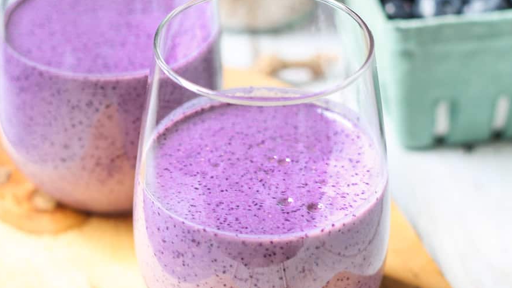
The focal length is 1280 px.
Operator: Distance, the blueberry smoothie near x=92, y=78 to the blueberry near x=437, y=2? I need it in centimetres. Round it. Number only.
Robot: 16
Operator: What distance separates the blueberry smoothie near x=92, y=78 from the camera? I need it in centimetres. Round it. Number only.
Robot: 40
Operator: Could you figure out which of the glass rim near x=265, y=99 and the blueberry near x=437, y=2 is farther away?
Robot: blueberry
